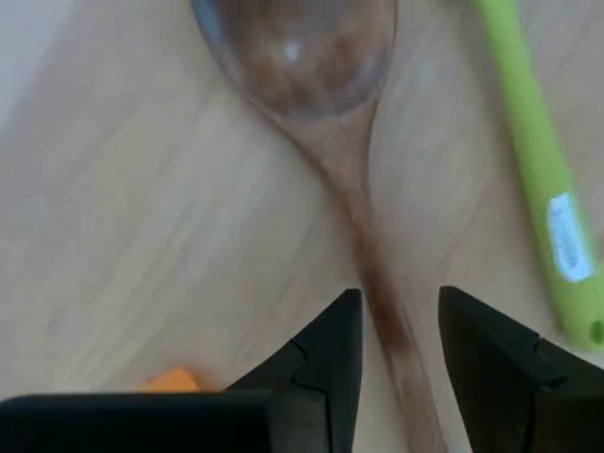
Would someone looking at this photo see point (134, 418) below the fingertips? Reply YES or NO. YES
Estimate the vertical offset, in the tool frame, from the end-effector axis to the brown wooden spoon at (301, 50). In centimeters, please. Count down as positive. -6.4
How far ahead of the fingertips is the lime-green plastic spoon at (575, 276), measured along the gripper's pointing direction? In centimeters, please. 2.7
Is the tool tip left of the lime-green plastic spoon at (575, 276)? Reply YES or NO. YES
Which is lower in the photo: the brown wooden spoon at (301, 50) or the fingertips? the fingertips
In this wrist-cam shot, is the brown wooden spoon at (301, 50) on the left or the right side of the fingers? left
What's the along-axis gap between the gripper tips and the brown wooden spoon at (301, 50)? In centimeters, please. 3.4
